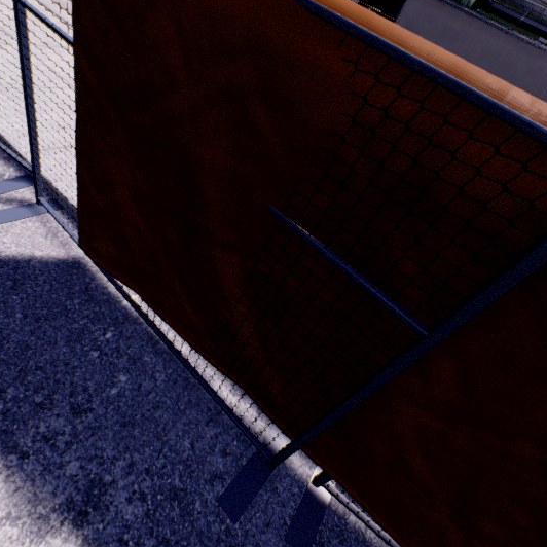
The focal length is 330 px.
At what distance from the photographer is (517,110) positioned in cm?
83

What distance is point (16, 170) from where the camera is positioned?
3.08 metres

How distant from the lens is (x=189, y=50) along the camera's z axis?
1191 mm

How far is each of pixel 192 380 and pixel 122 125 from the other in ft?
5.67

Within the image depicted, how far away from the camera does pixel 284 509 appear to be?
2.12m

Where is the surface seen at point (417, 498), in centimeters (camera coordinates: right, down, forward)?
(69, 107, 168)

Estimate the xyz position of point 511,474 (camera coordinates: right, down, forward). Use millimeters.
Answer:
(909, 762, 1329)

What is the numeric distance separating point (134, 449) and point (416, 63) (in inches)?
91.6

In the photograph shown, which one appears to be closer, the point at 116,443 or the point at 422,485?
the point at 422,485

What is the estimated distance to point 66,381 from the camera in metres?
2.11

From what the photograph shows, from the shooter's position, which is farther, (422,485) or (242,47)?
(422,485)

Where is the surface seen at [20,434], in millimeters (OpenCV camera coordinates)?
(-1401, 878, 1862)

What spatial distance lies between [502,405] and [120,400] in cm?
206

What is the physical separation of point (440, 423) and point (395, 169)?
105cm

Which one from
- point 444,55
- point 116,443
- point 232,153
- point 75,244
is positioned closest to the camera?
point 444,55

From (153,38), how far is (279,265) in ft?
3.47

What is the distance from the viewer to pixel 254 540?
77.6 inches

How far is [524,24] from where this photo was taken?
107 ft

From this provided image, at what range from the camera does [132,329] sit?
8.18ft

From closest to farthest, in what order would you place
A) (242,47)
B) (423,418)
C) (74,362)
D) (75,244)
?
(242,47), (423,418), (74,362), (75,244)

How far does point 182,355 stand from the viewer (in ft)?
7.88

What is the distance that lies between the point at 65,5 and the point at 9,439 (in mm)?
9039
